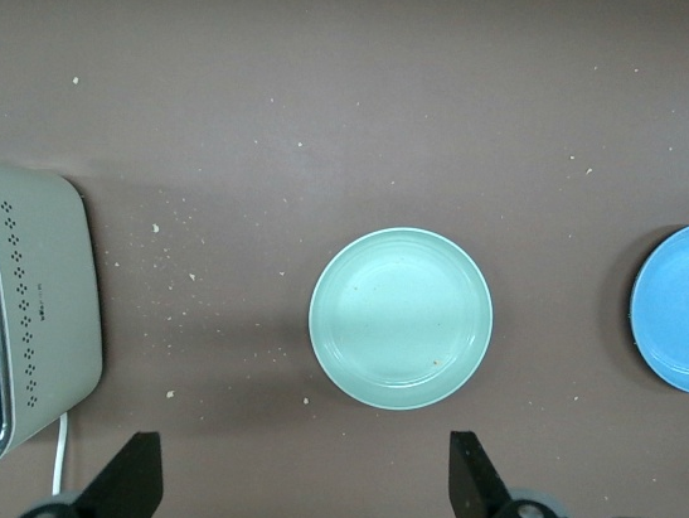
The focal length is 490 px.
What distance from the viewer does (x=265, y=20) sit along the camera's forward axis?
51.8 cm

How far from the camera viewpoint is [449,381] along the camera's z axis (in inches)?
21.45

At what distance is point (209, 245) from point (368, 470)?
1.028ft

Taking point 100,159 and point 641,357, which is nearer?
point 100,159

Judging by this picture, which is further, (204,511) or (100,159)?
(204,511)

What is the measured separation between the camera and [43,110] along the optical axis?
1.680 ft

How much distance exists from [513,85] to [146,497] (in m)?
0.533

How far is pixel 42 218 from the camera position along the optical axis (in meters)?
0.424

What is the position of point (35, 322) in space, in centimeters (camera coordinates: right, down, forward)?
(-25.6, 5.2, 39.8)

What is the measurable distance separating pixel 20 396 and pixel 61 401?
0.222 ft

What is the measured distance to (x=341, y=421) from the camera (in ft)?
1.818

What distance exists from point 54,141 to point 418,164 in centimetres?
39.3

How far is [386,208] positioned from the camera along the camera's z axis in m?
0.539

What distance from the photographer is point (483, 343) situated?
1.767ft

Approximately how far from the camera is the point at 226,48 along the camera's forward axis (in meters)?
0.518

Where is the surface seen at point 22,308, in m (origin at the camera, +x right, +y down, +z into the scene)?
(-0.256, 0.039, 0.380)

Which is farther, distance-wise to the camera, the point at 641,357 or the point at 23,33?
the point at 641,357

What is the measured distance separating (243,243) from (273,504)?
0.301 metres

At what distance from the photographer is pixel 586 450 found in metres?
0.571

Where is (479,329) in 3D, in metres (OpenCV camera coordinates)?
(0.148, 0.078, 0.540)

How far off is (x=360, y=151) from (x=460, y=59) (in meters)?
0.148
